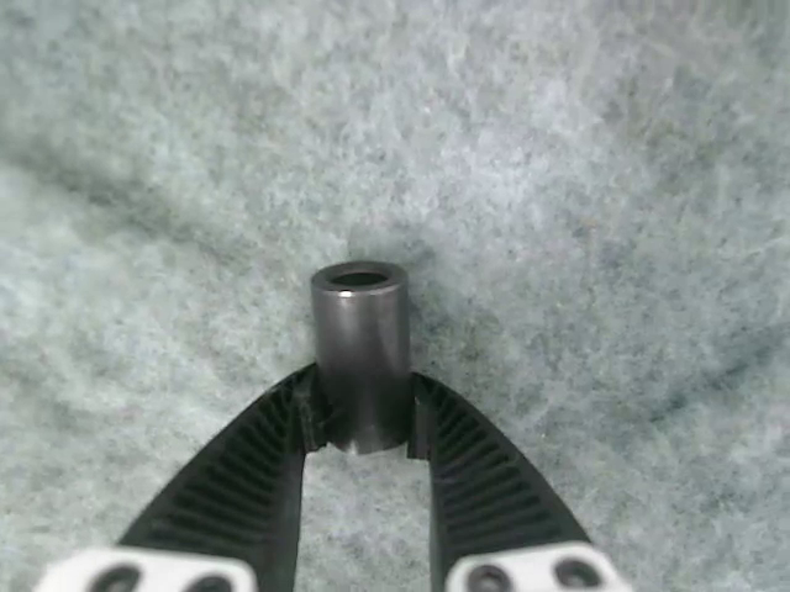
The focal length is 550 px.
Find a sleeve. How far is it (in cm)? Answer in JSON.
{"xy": [362, 332], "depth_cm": 10.2}
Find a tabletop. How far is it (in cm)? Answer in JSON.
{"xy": [594, 185], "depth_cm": 11.5}
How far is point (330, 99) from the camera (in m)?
0.107
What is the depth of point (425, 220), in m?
0.115
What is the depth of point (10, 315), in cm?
11.0
